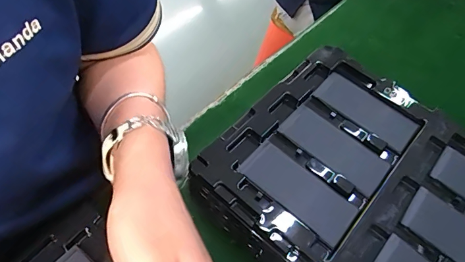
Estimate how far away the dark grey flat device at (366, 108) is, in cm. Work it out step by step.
Endpoints: (323, 81), (410, 140)
Actual size ≈ 10.4 cm
Size in the image = √((410 − 323)² + (140 − 81)²) = 105 px
Focal length ≈ 380 px
Depth = focal length × actual size ÷ size in the image = 380 × 10.4 ÷ 105 = 37.6 cm
